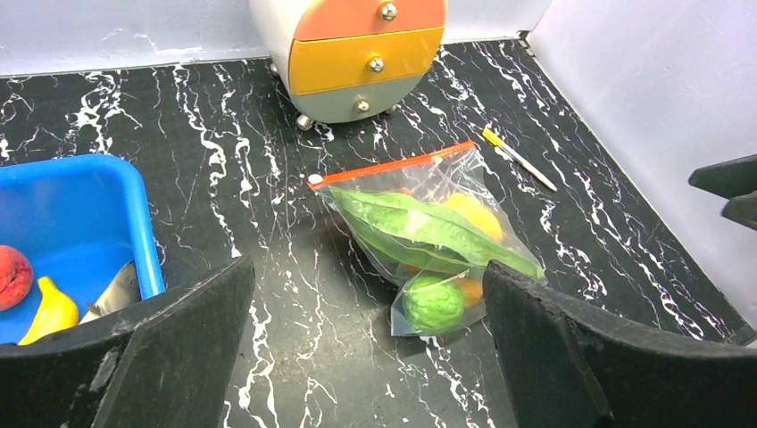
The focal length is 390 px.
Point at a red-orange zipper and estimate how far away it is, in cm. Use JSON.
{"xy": [421, 160], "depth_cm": 51.6}
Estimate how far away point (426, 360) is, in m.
0.468
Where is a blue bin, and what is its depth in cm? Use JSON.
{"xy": [74, 214], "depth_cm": 39.3}
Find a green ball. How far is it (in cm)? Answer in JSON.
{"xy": [432, 296], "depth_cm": 42.5}
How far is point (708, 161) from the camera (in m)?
0.642
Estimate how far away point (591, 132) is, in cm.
77.2
